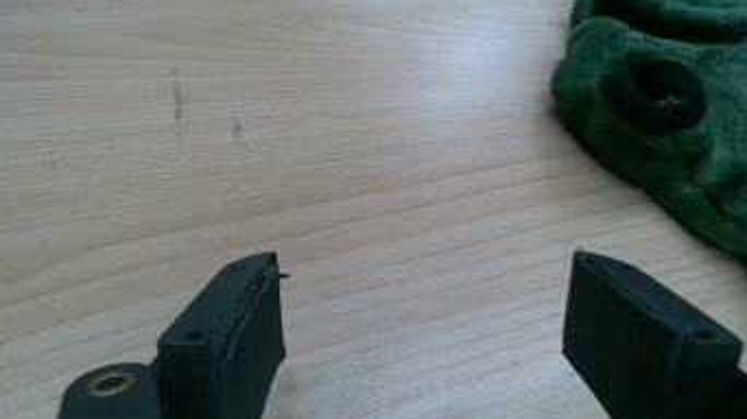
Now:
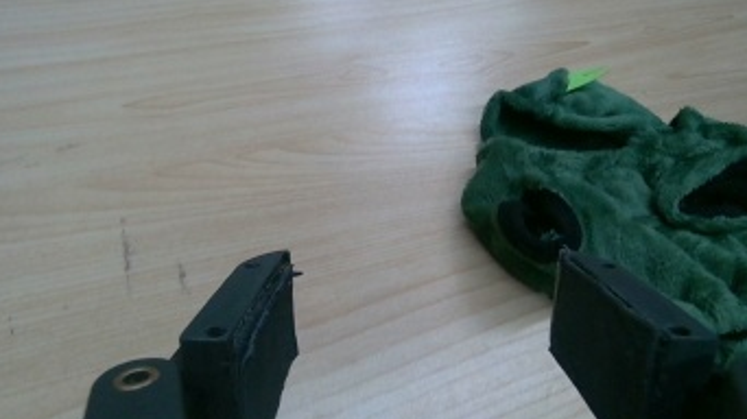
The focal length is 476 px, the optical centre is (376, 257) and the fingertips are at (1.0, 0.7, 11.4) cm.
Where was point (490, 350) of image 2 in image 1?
[577, 239]
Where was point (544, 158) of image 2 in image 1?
[649, 43]
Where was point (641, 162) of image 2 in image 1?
out of view
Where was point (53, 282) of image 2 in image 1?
[98, 122]
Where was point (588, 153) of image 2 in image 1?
[698, 46]
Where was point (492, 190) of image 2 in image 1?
[589, 69]
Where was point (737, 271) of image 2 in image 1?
out of view
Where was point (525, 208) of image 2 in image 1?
[634, 78]
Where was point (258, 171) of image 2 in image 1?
[323, 38]
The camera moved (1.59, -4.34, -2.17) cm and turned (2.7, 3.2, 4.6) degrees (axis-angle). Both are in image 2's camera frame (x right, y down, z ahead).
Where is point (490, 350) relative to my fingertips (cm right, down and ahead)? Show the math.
Same point in image 1: (577, 239)
Lens distortion: small
With the camera's turn undone = (577, 239) rotated by (-2.7, -3.2, -4.6) degrees = (545, 247)
Disparity in y = 247 - 350 = -103 px
Pixels from centre = 247 - 257 = -10 px
Depth = (focal length * move down - pixels from centre * move ahead) / disparity = (476 * (-4.34) - (-10) * (-2.17)) / (-103) = (-2065.84 - 21.7) / (-103) = -2087.54 / (-103) = 20.3 cm
Right of the camera = (x - centre x) * depth / focal length = (490 - 376) * 20.3 / 476 = 4.9 cm
Down from the camera = (y - centre y) * depth / focal length = (350 - 257) * 20.3 / 476 = 4.0 cm
Offset = (right, down, depth) - fingertips = (4.9, 4.0, 20.3) - (1.0, 0.7, 11.4) = (3.9, 3.3, 8.9) cm
Between the fingers? no
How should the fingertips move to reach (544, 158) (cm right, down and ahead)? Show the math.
Same point in image 1: (649, 43)
Lens distortion: small
With the camera's turn undone = (649, 43) rotated by (-2.7, -3.2, -4.6) degrees = (594, 56)
Disparity in y = 56 - 158 = -102 px
Pixels from centre = 56 - 257 = -201 px
Depth = (focal length * move down - pixels from centre * move ahead) / disparity = (476 * (-4.34) - (-201) * (-2.17)) / (-102) = (-2065.84 - 436.17) / (-102) = -2502.01 / (-102) = 24.5 cm
Right of the camera = (x - centre x) * depth / focal length = (544 - 376) * 24.5 / 476 = 8.6 cm
Down from the camera = (y - centre y) * depth / focal length = (158 - 257) * 24.5 / 476 = -5.1 cm
Offset = (right, down, depth) - fingertips = (8.6, -5.1, 24.5) - (1.0, 0.7, 11.4) = (7.6, -5.8, 13.1) cm
Between the fingers? no
